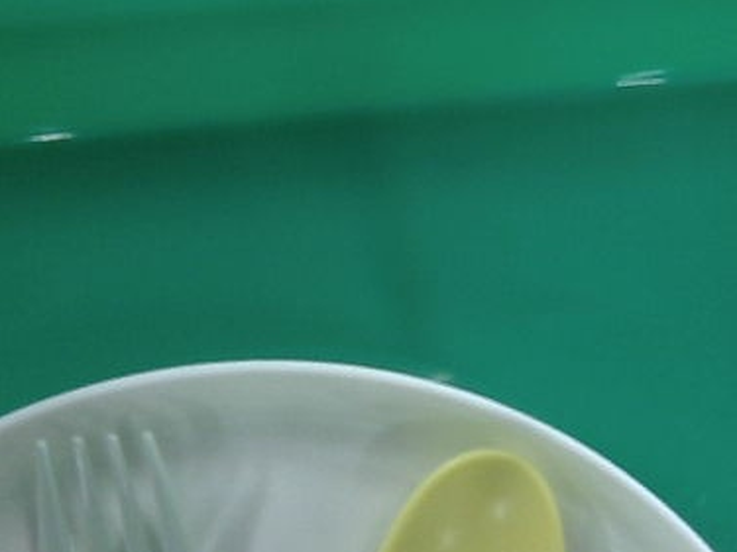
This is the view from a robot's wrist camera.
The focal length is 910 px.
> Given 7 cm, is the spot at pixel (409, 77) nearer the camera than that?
no
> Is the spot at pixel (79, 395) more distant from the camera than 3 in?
yes
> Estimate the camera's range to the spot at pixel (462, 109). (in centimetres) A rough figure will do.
That's 16 cm.
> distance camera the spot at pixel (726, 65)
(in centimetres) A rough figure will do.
Around 16 cm.
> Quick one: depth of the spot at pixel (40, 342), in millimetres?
The depth is 162 mm.
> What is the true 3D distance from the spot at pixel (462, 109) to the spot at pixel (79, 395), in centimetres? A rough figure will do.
Around 8 cm.
